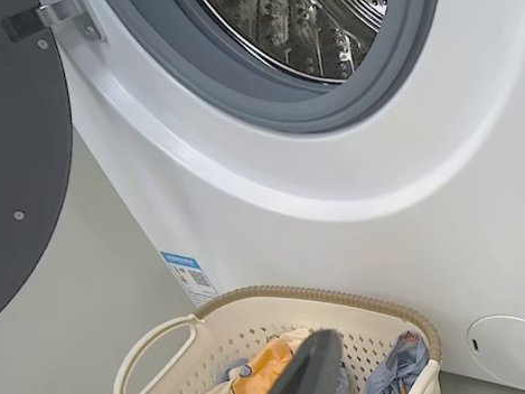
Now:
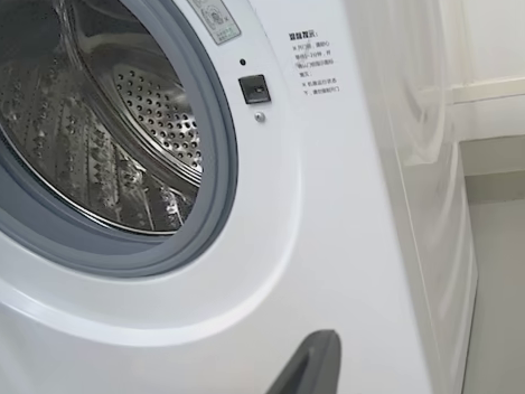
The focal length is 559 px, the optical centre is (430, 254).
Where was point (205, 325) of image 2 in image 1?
[371, 201]
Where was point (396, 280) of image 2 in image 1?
out of view
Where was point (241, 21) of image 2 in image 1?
out of view
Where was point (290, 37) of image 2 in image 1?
out of view
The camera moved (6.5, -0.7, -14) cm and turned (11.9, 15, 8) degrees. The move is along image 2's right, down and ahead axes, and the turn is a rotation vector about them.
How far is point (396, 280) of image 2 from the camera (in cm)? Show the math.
In image 1: out of view, so can't triangulate
Depth ≈ 51.4 cm
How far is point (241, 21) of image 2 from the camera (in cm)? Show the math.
In image 1: out of view, so can't triangulate
Depth ≈ 42.5 cm
